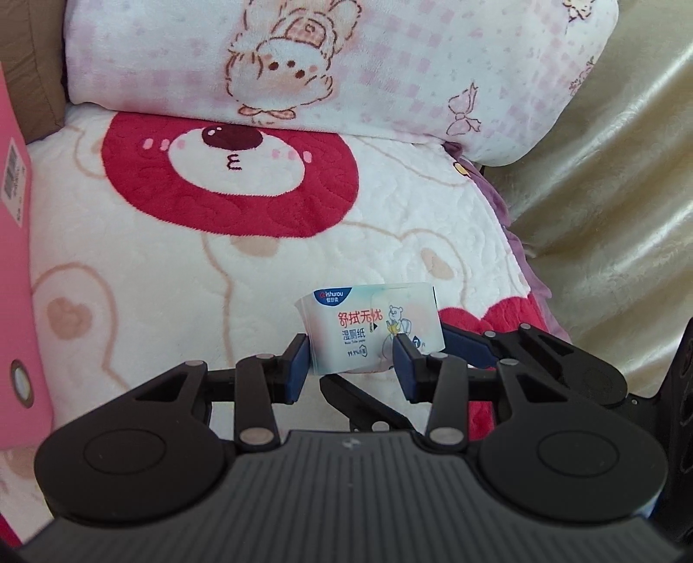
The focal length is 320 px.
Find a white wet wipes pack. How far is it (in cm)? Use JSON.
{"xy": [352, 325], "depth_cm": 15.2}
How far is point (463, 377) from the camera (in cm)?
8.6
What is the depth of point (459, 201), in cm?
34.3
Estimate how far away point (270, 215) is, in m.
0.237
